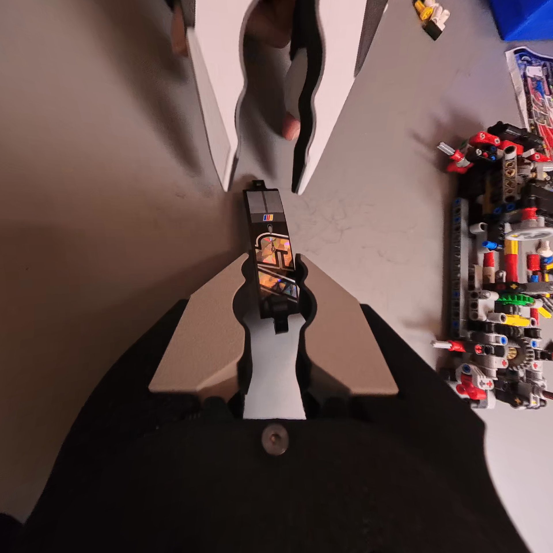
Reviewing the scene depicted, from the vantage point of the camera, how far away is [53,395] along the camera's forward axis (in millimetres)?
123

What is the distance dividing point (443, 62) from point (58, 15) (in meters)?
0.308

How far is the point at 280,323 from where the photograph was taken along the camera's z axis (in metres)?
0.134

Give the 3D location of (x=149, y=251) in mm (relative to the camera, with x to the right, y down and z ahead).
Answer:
(-77, -15, 142)

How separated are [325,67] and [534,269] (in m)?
0.266

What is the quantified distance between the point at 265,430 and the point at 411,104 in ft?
0.898

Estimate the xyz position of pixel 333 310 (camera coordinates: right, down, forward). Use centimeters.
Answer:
(2.2, 1.3, 9.0)

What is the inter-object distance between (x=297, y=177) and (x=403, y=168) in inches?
4.49

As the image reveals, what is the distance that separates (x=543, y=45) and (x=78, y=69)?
0.467 m

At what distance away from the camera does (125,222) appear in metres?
0.140

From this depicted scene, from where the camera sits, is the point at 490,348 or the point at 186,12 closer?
the point at 186,12

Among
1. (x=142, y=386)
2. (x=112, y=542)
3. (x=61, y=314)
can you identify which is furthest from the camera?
(x=61, y=314)

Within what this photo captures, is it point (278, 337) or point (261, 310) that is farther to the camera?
point (278, 337)

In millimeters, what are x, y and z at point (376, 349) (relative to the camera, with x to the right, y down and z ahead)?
(32, 23, 74)

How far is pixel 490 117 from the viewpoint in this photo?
0.232 meters

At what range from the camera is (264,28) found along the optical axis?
143 mm

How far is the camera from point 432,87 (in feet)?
0.709

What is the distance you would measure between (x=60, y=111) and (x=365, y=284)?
0.739 ft

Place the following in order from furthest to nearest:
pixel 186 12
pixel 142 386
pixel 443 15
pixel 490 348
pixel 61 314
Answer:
pixel 443 15 → pixel 490 348 → pixel 61 314 → pixel 186 12 → pixel 142 386

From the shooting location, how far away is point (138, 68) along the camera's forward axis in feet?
0.493

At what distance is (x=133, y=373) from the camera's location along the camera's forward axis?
2.63 inches

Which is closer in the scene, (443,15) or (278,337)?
(278,337)

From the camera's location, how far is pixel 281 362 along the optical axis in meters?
0.155
